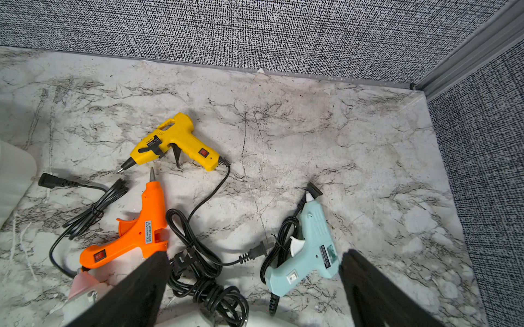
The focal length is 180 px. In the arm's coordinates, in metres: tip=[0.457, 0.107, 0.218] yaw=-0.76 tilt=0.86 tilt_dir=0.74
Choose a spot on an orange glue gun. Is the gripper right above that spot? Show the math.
Orange glue gun: at (147, 226)
Spot straight below the gripper: (246, 247)
Gap right in the image ≈ -0.144 m
Gap up in the image ≈ 0.026 m
Image right, in the arm's axes = (cos(yaw), sin(yaw)) = (cos(-0.76), sin(-0.76)) = (0.725, -0.689)
Image up, in the arm's axes = (-sin(yaw), cos(yaw)) = (0.689, 0.725)
Move = gap right × image right + gap up × image up = -0.144 × (0.725, -0.689) + 0.026 × (0.689, 0.725) = (-0.086, 0.118) m
Goal = tip + move = (0.457, 0.107) + (-0.086, 0.118) = (0.371, 0.225) m
Distance to move = √((-0.086)² + 0.118²) = 0.146 m
Lined up (within 0.02 m)? 0.146 ≥ 0.02, so no
